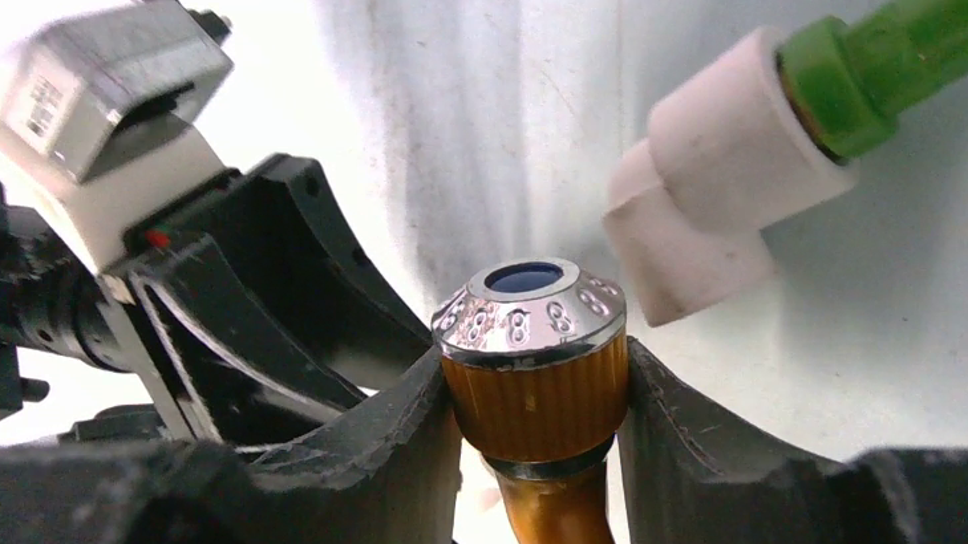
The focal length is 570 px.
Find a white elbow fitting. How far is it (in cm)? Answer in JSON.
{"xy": [726, 169], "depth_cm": 11.2}
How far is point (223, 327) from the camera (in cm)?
16.7
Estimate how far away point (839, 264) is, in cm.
13.3
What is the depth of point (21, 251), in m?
0.204
